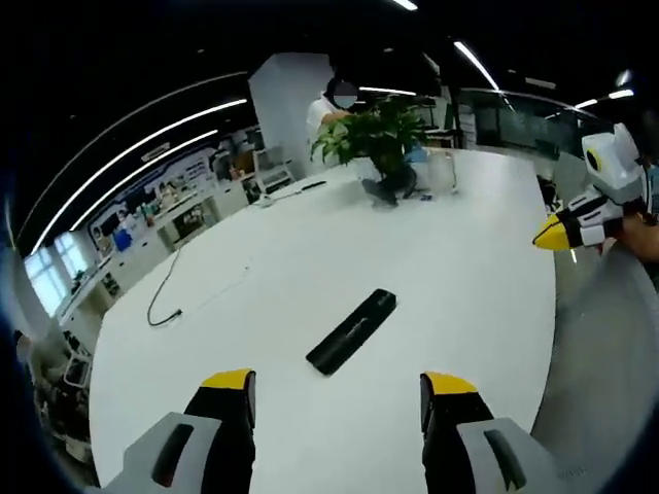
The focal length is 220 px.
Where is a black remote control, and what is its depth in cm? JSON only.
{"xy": [351, 330], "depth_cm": 27.6}
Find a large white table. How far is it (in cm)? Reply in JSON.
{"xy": [463, 268], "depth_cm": 33.2}
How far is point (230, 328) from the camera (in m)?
0.338
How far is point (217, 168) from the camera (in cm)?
236.7
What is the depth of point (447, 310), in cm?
27.5
